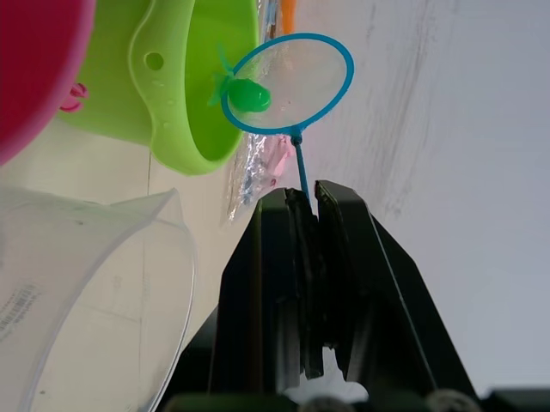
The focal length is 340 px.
I wonder if the green fish at pixel <247, 95> is further away from the camera than the spot at pixel <391, 198>. Return a boolean.
Answer:
false
For this image, is the spot at pixel <70, 44> less than 0.06 m away from the camera? Return a boolean.
Answer:
false
Give me the depth of the spot at pixel <457, 112>. A rough figure will do.
Answer:
0.53 m
Work out how far the spot at pixel <406, 263> is from the camera's viewpoint. A rough figure will do.
Answer:
0.07 m
Please report the distance between the lens and the spot at pixel <82, 39>. A rough figure will do.
Answer:
0.09 m
What's the camera's distance to the spot at pixel <64, 51>? A rough figure will do.
Answer:
0.09 m
